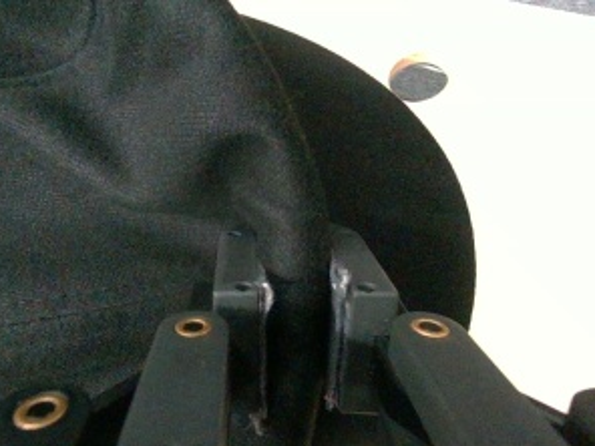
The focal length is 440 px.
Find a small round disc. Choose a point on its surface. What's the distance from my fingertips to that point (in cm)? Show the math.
Where the fingertips would meet: at (277, 266), depth ≈ 11.2 cm
Small round disc: at (419, 77), depth ≈ 36.8 cm
Ahead = object depth - fingertip depth = 36.8 - 11.2 = 25.6 cm
Right of the fingertips ≈ 14.1 cm
Down from the fingertips ≈ -14.5 cm
Total distance = √(ahead² + right² + down²) = √(25.6² + 14.1² + (-14.5)²) = 32.6 cm
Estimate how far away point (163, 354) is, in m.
0.068
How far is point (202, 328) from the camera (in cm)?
7.6
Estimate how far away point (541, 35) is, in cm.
34.5
